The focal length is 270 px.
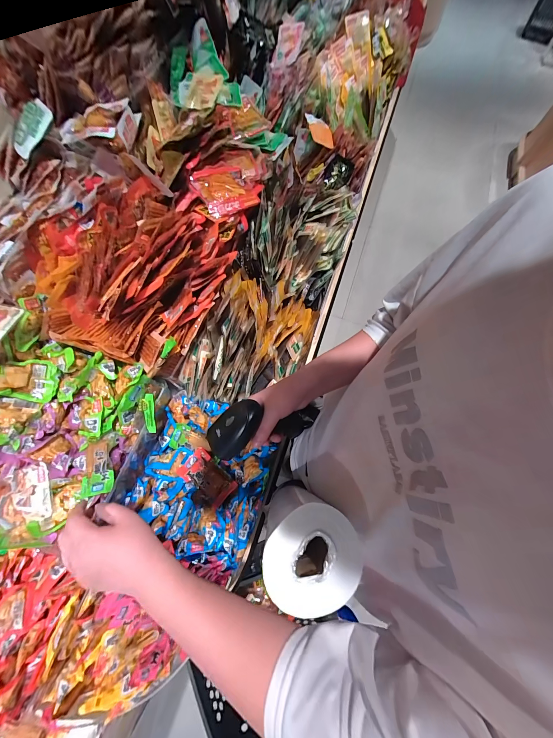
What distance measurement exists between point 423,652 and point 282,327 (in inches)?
20.91

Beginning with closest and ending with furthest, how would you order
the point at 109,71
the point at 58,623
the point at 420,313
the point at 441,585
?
1. the point at 441,585
2. the point at 420,313
3. the point at 58,623
4. the point at 109,71

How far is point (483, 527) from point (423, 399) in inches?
4.08

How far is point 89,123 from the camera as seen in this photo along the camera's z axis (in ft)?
1.544

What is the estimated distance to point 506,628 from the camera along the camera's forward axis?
0.528ft

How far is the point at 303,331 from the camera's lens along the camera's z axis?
65.9cm

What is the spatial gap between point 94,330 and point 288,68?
0.824 m

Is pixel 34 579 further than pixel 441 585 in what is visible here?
Yes

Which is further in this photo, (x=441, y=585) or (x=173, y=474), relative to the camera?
(x=173, y=474)

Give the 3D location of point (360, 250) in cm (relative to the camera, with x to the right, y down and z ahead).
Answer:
(72.3, -101.2, 232.1)

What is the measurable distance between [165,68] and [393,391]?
874mm

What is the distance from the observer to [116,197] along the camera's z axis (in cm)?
51.0

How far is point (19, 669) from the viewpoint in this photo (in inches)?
17.51

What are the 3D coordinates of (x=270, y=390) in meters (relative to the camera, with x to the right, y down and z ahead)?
(-0.009, 0.032, 0.414)

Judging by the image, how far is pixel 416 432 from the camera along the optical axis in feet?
0.834

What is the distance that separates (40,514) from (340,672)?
45.5 centimetres

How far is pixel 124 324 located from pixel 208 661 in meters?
0.486

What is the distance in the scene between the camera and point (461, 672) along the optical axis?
0.190 metres

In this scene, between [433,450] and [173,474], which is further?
[173,474]

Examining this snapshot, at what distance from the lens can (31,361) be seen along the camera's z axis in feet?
1.476

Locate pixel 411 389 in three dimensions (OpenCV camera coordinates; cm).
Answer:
(13.2, 2.0, 26.3)

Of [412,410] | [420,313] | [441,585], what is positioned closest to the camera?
[441,585]

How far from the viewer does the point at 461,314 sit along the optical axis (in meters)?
0.237
